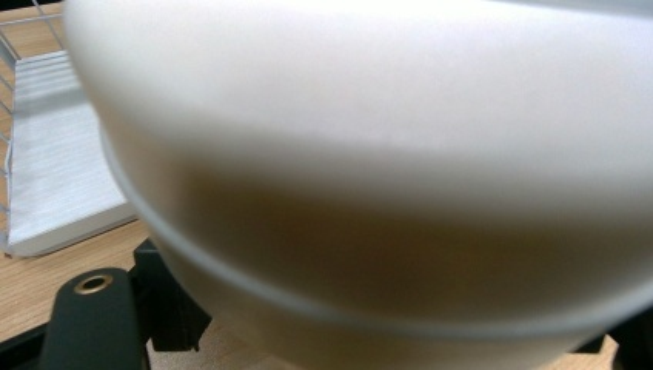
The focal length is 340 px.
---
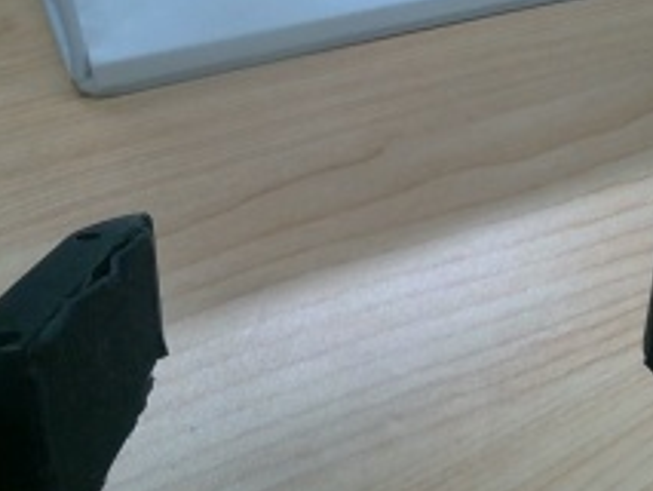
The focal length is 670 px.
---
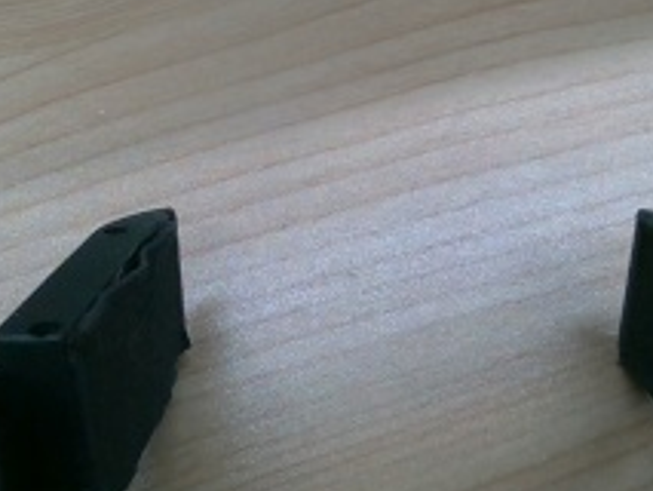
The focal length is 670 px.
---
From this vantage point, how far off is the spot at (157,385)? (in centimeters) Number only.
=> 8.4
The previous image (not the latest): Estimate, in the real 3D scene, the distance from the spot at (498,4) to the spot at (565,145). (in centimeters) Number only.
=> 6.6
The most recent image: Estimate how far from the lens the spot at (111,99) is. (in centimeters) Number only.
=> 13.1
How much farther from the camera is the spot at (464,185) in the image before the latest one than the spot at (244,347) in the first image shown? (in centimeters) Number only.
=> 8.0
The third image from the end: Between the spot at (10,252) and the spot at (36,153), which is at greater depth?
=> spot at (36,153)
